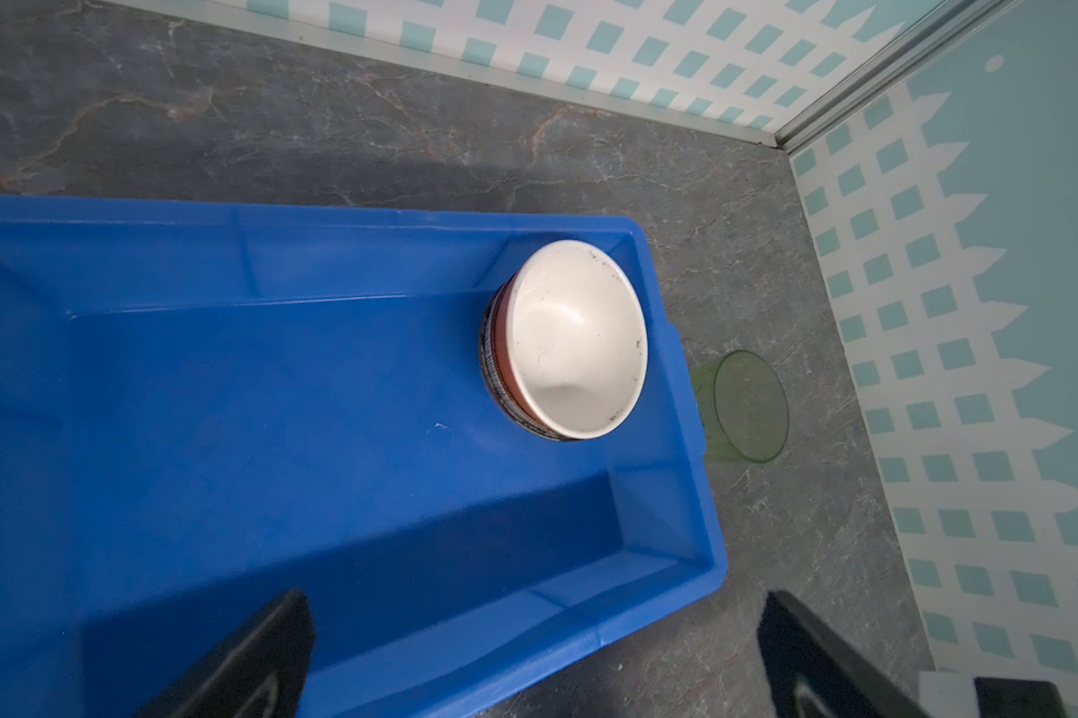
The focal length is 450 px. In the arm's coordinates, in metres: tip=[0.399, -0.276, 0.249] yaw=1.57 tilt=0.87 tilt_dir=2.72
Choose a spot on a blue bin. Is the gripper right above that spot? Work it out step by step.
Blue bin: pixel (193, 419)
Going straight down, the gripper lands at: (371, 549)
Error right in the picture: about -0.108 m
Error up in the picture: about 0.071 m
Picture right, in the arm's axes = (cos(yaw), sin(yaw)) = (cos(1.57), sin(1.57)) = (0.001, 1.000)
Picture up, in the arm's axes = (-sin(yaw), cos(yaw)) = (-1.000, 0.001)
Move = error right * picture right + error up * picture up = -0.108 * (0.001, 1.000) + 0.071 * (-1.000, 0.001) = (-0.071, -0.108) m
Goal = tip + move = (0.399, -0.276) + (-0.071, -0.108) = (0.328, -0.384) m
Distance to move = sqrt((-0.071)^2 + (-0.108)^2) = 0.129 m
Lined up (within 0.02 m)? 0.129 >= 0.02, so no
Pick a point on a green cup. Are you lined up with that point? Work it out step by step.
Green cup: pixel (741, 399)
Going straight down, the gripper lands at: (371, 549)
Error right in the picture: about 0.249 m
Error up in the picture: about 0.098 m
Picture right, in the arm's axes = (cos(yaw), sin(yaw)) = (cos(1.57), sin(1.57)) = (0.001, 1.000)
Picture up, in the arm's axes = (-sin(yaw), cos(yaw)) = (-1.000, 0.001)
Move = error right * picture right + error up * picture up = 0.249 * (0.001, 1.000) + 0.098 * (-1.000, 0.001) = (-0.098, 0.249) m
Goal = tip + move = (0.399, -0.276) + (-0.098, 0.249) = (0.301, -0.027) m
Distance to move = sqrt((-0.098)^2 + 0.249^2) = 0.268 m
Lined up (within 0.02 m)? 0.268 >= 0.02, so no
